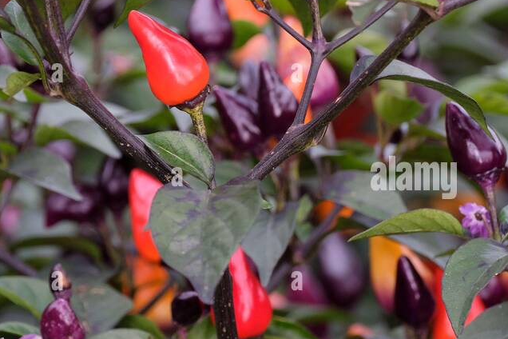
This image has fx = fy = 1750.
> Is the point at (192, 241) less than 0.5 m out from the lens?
yes
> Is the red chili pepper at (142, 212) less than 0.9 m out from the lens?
yes
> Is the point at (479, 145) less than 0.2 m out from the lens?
no
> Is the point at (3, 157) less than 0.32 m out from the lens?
no
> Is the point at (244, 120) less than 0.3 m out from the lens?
no
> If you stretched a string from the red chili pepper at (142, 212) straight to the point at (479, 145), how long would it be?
~0.089 m
